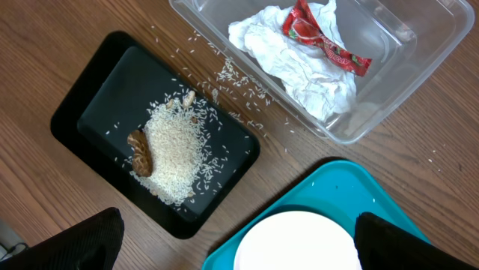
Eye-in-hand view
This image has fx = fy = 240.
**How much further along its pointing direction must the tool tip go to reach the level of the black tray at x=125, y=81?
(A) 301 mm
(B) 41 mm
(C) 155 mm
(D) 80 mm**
(A) 301 mm

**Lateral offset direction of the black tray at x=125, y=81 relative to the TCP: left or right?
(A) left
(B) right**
(A) left

